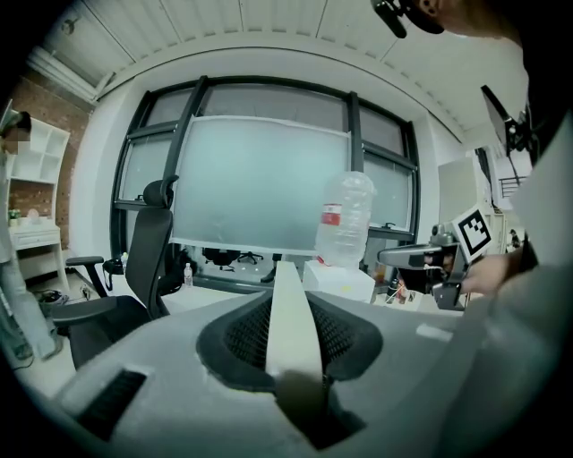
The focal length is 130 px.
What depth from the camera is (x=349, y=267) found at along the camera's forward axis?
62.0cm

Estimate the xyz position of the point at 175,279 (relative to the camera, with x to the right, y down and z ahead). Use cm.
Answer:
(-97.9, 46.9, 95.6)

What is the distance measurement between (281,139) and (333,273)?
1153 millimetres

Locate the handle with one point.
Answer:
(291, 312)

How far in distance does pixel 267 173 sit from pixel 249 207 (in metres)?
0.33

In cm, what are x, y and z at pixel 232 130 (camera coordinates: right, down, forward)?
(-50.2, -90.0, 104.8)

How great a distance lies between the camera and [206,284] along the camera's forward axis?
3.553ft

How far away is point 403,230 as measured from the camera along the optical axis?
1.25 m

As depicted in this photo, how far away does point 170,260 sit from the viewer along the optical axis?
1.06m

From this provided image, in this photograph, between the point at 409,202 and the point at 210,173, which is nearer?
the point at 210,173

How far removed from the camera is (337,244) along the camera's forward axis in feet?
1.99

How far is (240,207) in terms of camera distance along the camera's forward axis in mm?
1117

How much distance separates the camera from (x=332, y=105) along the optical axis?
112.4cm

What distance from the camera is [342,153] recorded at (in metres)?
1.16

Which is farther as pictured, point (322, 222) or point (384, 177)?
point (384, 177)

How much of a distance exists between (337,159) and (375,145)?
17.50 inches

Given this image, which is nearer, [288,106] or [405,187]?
[288,106]

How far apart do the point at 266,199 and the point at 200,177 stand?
2.122ft
